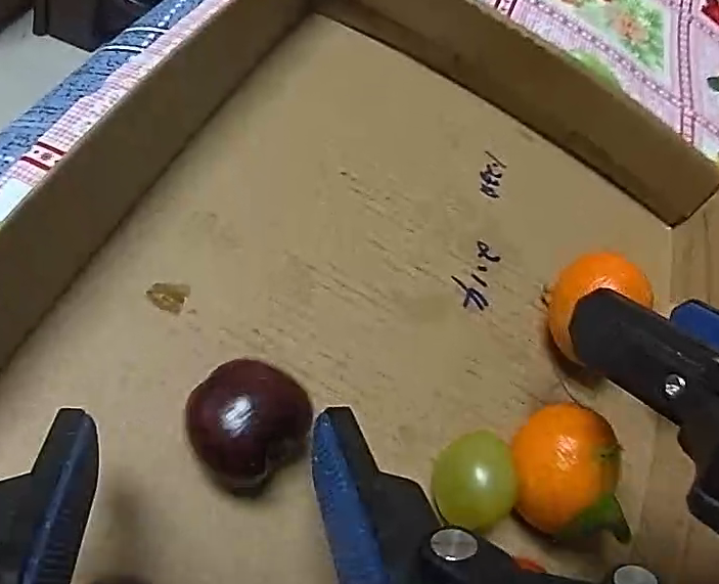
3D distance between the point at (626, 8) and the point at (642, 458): 30.2 centimetres
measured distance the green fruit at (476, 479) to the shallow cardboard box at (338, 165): 11.4 centimetres
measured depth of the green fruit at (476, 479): 15.1 centimetres
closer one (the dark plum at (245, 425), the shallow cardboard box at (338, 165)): the dark plum
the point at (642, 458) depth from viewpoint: 19.8 centimetres
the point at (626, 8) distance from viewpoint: 36.5 centimetres
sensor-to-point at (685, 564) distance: 16.2 centimetres
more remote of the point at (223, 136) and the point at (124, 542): the point at (223, 136)
